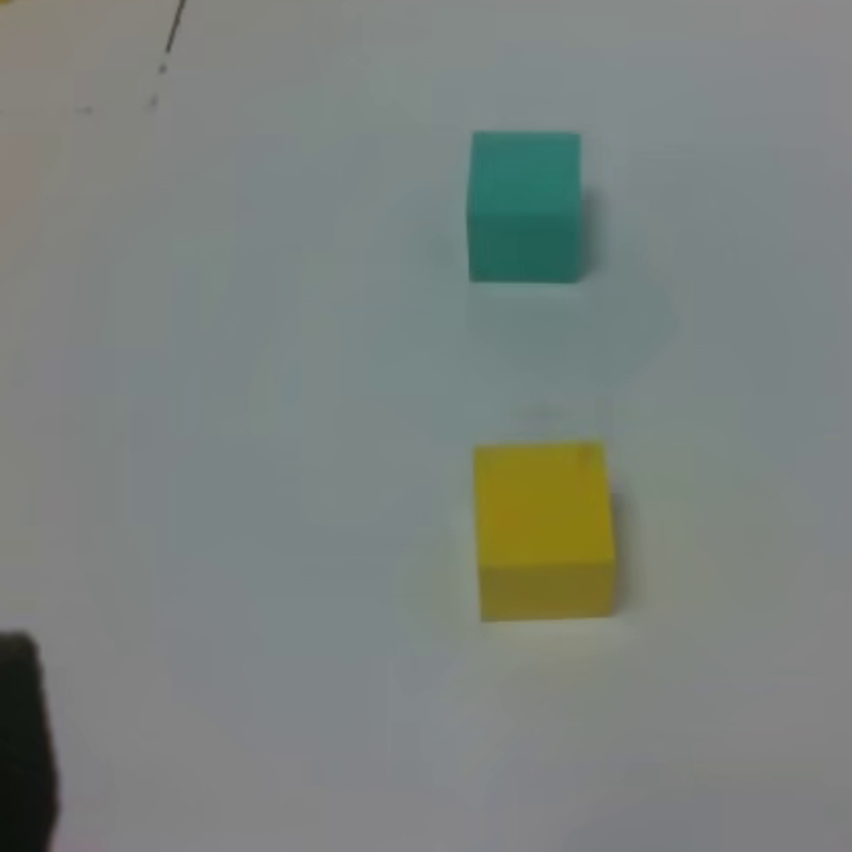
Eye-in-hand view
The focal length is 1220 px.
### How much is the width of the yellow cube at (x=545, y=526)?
3.9 centimeters

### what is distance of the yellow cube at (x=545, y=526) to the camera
35.6 centimeters

